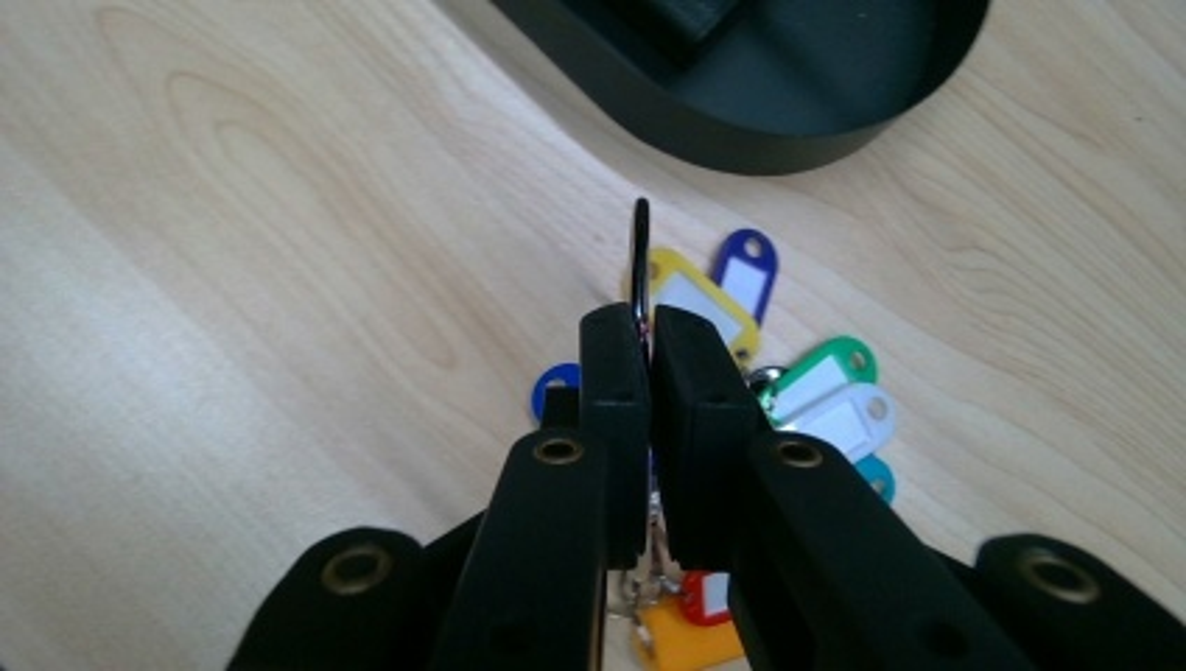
### the blue key tag at (742, 272), width
Roughly is fine.
Somewhere near 19 millimeters.

